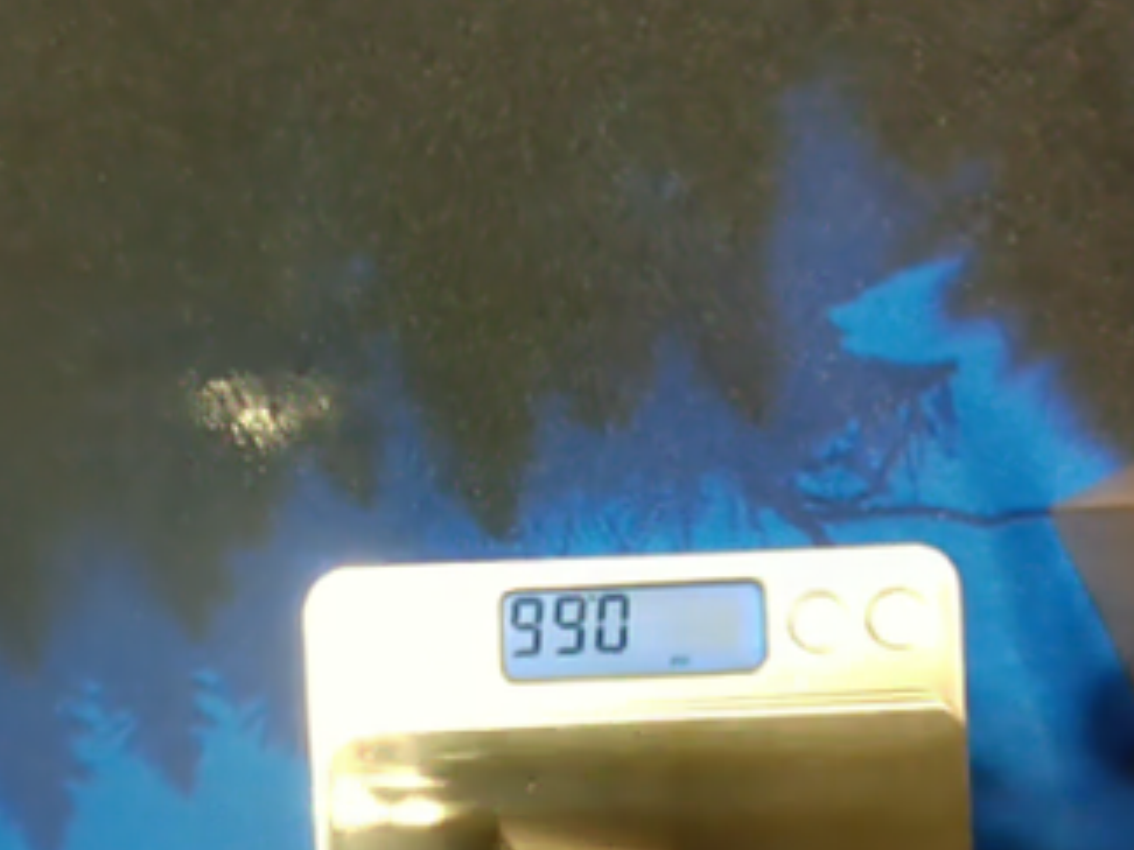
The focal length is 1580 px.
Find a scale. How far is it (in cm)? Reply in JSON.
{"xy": [694, 704], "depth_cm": 25.4}
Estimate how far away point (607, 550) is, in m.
0.264
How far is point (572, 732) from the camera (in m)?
0.254
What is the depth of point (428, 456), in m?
0.263
